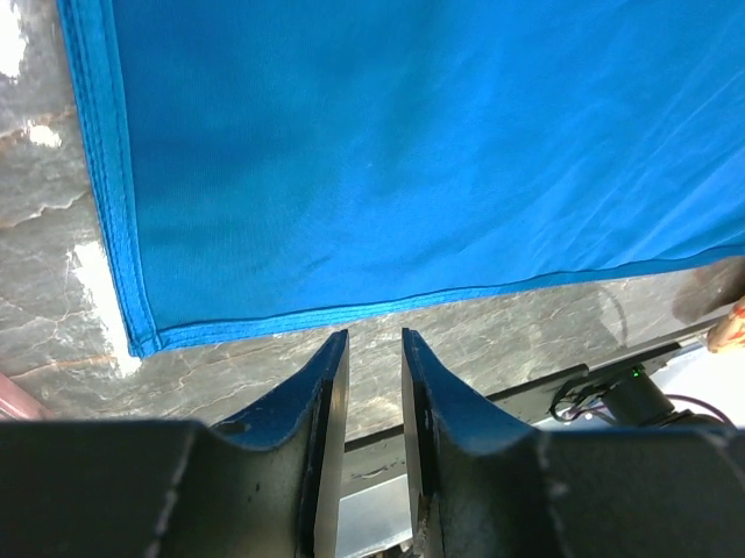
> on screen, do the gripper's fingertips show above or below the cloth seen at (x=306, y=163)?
below
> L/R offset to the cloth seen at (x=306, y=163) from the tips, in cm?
left: 2.3
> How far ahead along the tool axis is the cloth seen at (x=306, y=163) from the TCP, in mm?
50
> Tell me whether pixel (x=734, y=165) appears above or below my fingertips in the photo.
above
